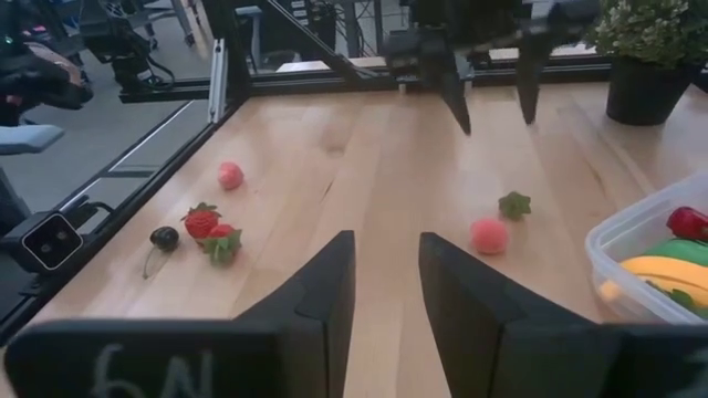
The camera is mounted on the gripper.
Operator: Suppose the green oblong veg and the pink fruit at pixel (488, 230) swapped positions. From the camera's view, which side of the pink fruit at pixel (488, 230) would the green oblong veg sit on, left or right?
A: left
B: right
Robot: A
Operator: To push the green oblong veg aside, should the gripper travel along the left or right part of the frame?
A: left
B: right
Robot: B
Operator: If this photo were flipped horizontally, which side would the pink fruit at pixel (488, 230) be on, left or right?
A: right
B: left
Robot: B
